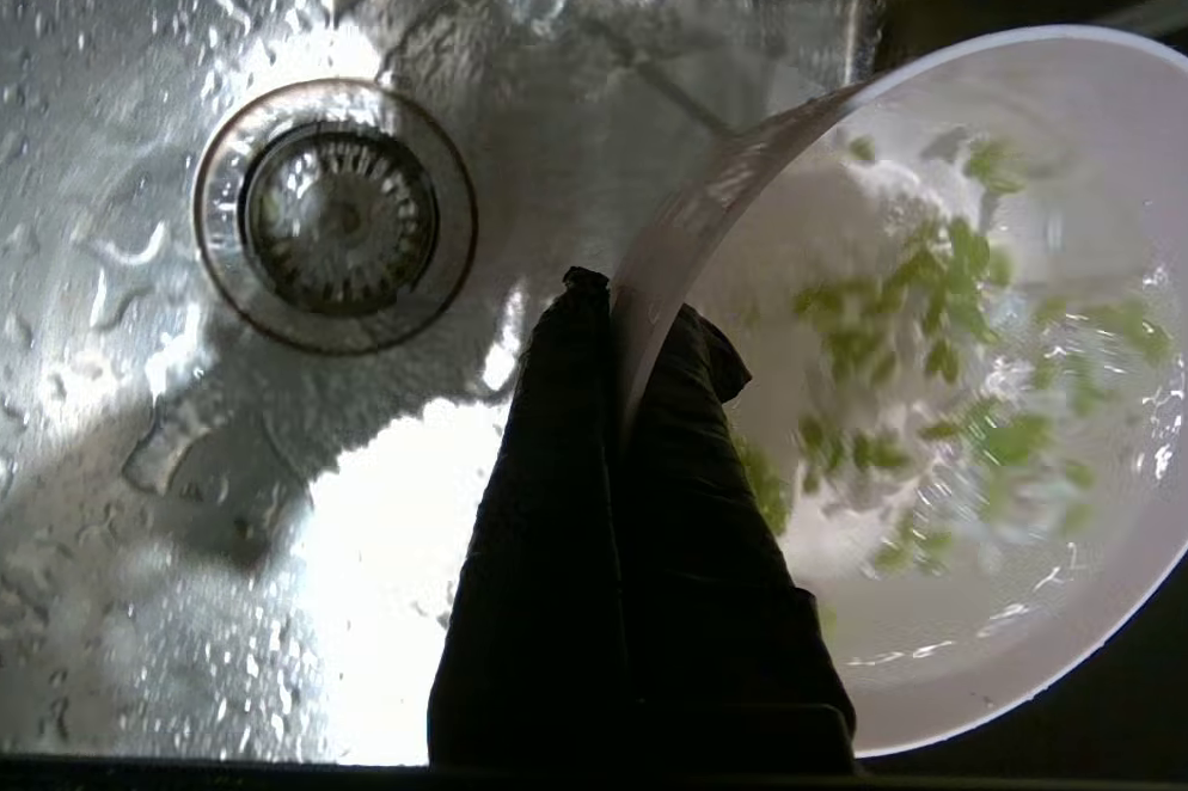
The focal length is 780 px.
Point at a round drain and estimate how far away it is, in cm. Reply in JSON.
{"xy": [336, 221], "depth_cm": 33.1}
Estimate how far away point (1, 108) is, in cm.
29.5
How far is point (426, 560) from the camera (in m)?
0.369
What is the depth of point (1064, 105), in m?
0.134
